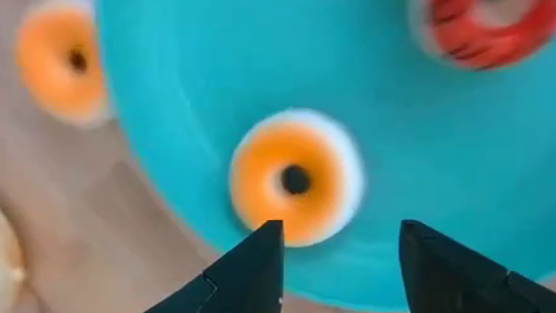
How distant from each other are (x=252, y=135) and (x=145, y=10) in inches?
2.30

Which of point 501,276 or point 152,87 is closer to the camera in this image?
point 501,276

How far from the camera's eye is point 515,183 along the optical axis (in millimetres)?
144

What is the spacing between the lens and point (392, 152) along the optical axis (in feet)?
0.517

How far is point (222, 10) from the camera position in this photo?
0.157m

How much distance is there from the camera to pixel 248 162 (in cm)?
14.8

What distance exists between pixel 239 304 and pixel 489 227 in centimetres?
11.9

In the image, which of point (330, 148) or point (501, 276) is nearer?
point (501, 276)

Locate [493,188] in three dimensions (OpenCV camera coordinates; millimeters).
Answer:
(80, 12, 147)

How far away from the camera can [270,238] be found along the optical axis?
9.3cm

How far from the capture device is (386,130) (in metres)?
0.157

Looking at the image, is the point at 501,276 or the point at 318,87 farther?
the point at 318,87

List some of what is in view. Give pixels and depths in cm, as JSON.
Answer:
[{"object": "red donut", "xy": [495, 0], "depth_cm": 12.1}, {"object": "orange donut", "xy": [294, 178], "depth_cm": 14.9}]

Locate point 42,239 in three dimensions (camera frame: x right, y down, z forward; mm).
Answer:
(-112, 40, 205)

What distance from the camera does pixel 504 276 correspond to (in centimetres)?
7.1

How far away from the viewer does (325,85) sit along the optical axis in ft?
0.511

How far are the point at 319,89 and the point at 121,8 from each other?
7.4cm

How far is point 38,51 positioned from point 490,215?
0.608ft
